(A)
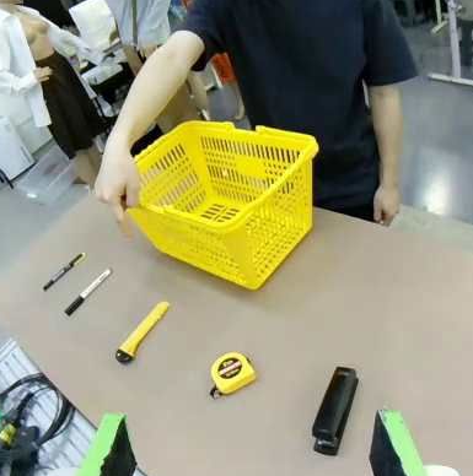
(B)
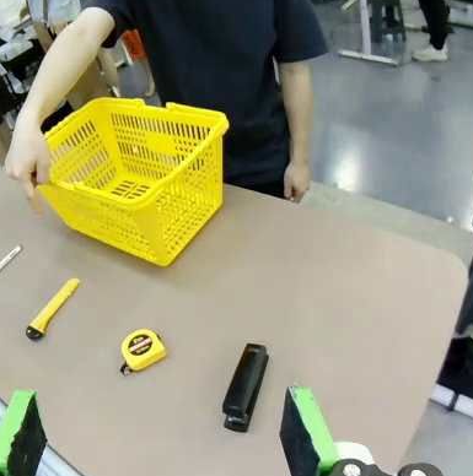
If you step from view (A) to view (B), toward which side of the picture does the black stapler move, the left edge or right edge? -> left edge
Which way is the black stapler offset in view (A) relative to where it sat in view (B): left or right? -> right
